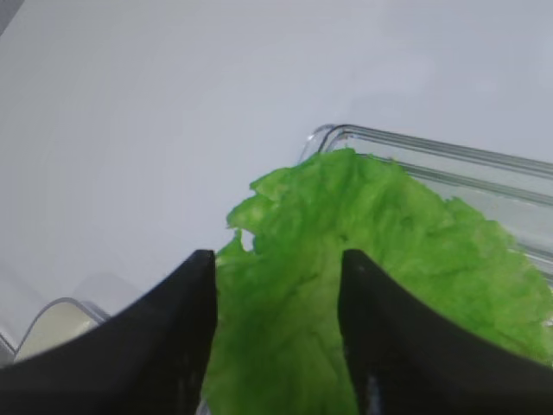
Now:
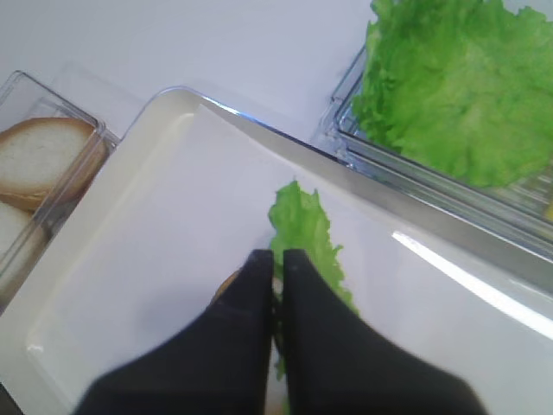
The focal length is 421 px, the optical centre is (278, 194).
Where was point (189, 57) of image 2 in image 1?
[98, 241]
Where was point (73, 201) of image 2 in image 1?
out of view
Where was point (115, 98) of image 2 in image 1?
[22, 297]
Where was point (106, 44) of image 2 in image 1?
[21, 226]
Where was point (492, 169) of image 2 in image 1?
out of view
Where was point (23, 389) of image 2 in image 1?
out of view
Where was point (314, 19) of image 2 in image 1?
[225, 190]
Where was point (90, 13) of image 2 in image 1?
[9, 188]
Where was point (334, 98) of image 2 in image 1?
hidden
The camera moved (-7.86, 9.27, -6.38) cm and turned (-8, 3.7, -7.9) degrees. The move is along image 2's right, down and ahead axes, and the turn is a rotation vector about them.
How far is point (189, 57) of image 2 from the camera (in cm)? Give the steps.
In image 1: (98, 241)
Lens distortion: small
Corrected for the turn = (98, 241) rotated by (8, -3.7, 7.9) degrees = (64, 155)
Disparity in x = 64 − 189 = -125 px
Pixels from centre = 64 − 278 = -214 px
Depth = (focal length × move right − pixels from centre × move ahead) ÷ disparity = (421 × (-7.86) − (-214) × (-6.38)) ÷ (-125) = (-3309.06 − 1365.32) ÷ (-125) = -4674.38 ÷ (-125) = 37.4 cm
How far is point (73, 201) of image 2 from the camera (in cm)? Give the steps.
In image 1: out of view, so can't triangulate
Estimated depth ≈ 33.5 cm
